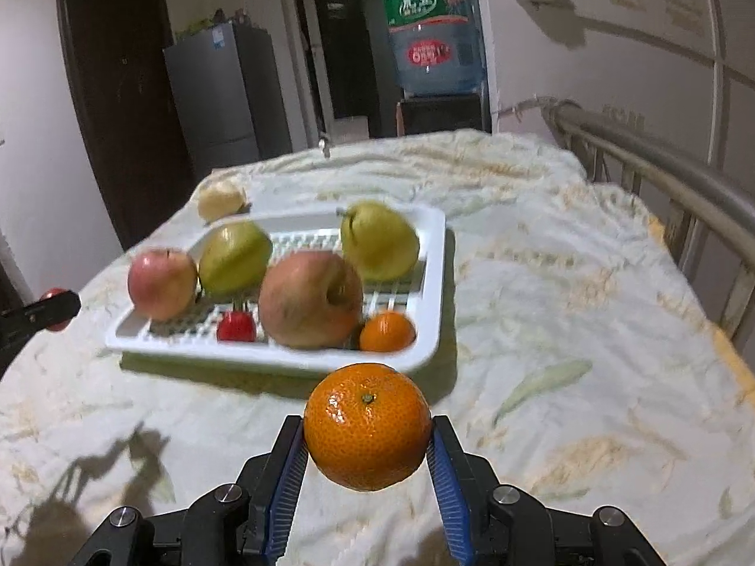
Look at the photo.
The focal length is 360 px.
[request] Toward the white slotted tray at x=196, y=328: does the orange at x=367, y=418 go closer to the camera or farther from the camera?
[1] closer
[2] farther
[reply] [2] farther
[request] Horizontal direction for moving the grey fridge at x=223, y=71 to the orange at x=367, y=418? (left/right)
[1] right
[2] left
[reply] [1] right
[request] hey, in this photo is the orange at x=367, y=418 on the left or right side of the white slotted tray at x=196, y=328?
[1] left
[2] right
[reply] [2] right
[request] is the orange at x=367, y=418 narrow enough for a gripper opening of 3.4 inches?
[1] No
[2] Yes
[reply] [2] Yes
